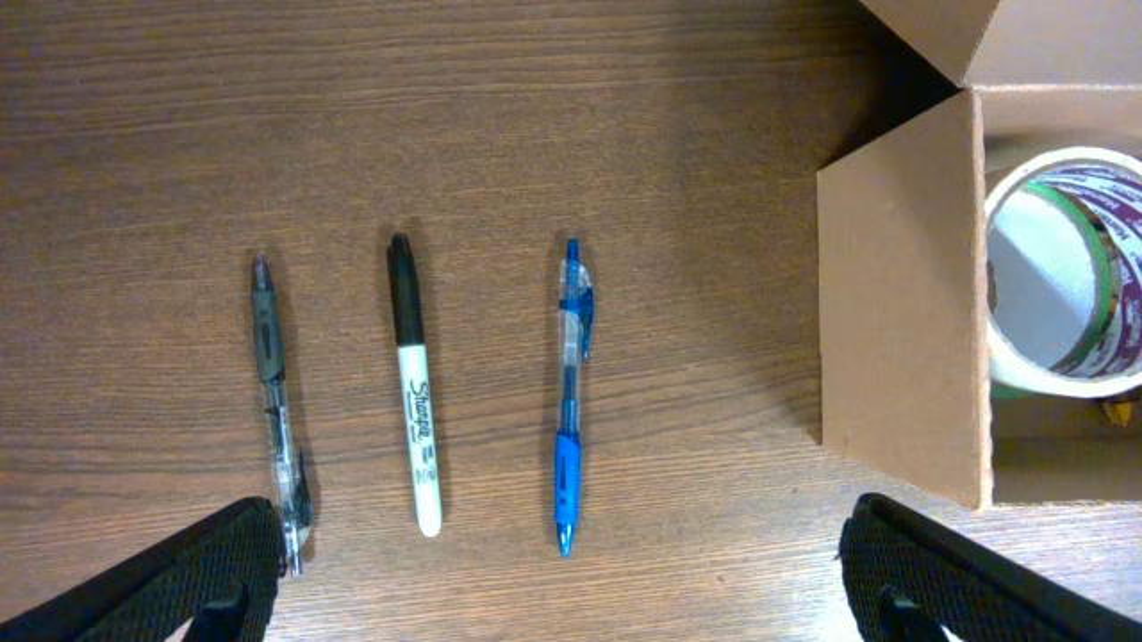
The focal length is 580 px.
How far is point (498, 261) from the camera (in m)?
0.27
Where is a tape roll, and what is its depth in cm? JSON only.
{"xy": [1064, 202], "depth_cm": 22.9}
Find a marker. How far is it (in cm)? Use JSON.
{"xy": [402, 268], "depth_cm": 25.9}
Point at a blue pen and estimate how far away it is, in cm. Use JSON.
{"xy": [577, 293], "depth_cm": 26.5}
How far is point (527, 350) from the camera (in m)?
0.27
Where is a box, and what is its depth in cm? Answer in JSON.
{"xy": [1041, 59], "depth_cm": 18.0}
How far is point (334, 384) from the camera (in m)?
0.27
